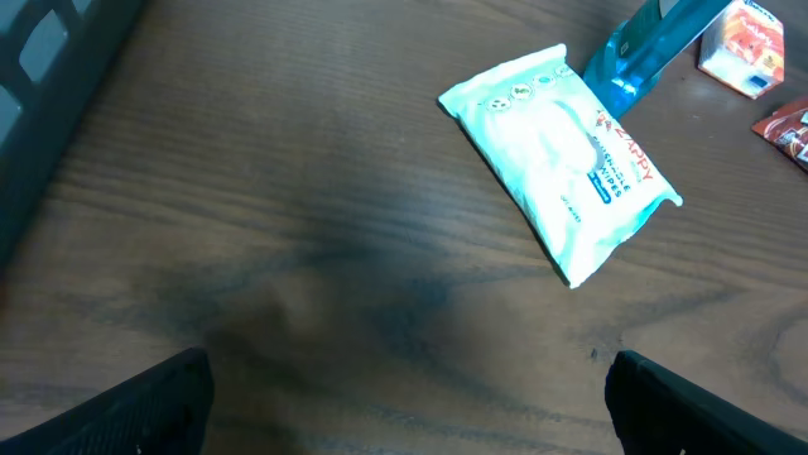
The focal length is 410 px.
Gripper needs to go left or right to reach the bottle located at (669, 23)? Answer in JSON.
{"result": "right"}

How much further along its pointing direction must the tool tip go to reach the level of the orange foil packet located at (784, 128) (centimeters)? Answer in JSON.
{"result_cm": 22.5}

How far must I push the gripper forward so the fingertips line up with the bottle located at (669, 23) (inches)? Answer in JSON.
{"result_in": 6.7}

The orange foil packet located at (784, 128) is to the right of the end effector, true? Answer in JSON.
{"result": true}

